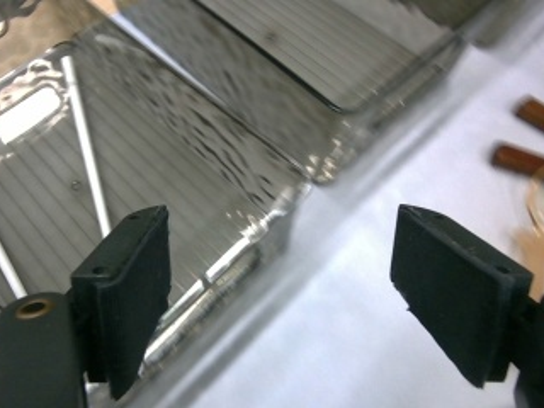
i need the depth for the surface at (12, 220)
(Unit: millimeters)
228
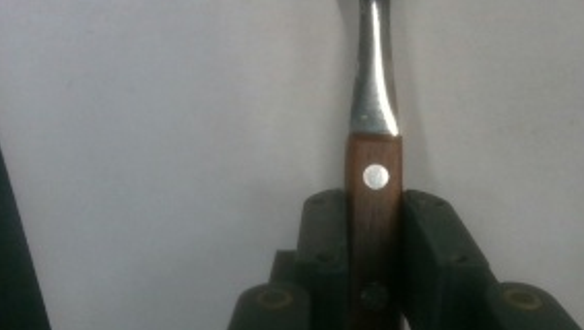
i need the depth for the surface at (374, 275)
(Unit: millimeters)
86
